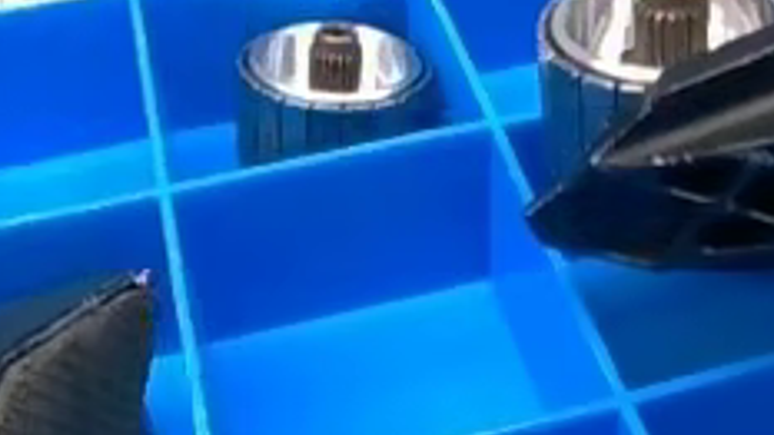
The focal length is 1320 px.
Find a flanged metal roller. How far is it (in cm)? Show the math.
Position in the image: (320, 84)
Opposite edges: (242, 100), (428, 63)
Size in the image = √((428 − 242)² + (100 − 63)²) = 190 px
Physical size ≈ 3.3 cm
Distance = focal length × physical size / size in the image = 1320 × 3.3 / 190 = 22.9 cm
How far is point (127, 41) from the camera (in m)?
0.237
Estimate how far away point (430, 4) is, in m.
0.228
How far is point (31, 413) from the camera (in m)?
0.079
